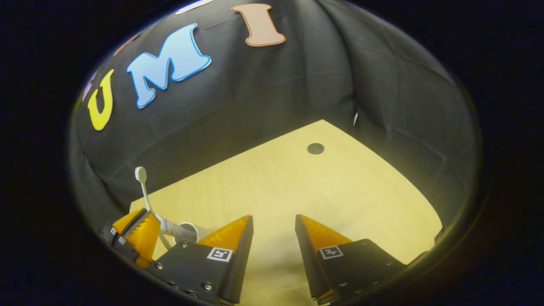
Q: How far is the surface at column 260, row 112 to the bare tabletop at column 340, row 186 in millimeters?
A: 381 millimeters.
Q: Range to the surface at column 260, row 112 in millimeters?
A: 471 millimeters.
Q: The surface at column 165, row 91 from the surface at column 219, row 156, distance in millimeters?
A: 358 millimeters.
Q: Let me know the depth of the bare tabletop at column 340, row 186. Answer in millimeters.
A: 295 millimeters.
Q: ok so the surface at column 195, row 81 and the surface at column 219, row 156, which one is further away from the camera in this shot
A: The surface at column 219, row 156.
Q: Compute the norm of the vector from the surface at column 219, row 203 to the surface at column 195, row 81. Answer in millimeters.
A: 426 millimeters.
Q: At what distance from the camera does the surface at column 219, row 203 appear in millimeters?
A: 353 millimeters.
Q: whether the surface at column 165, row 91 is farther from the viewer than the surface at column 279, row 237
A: Yes.
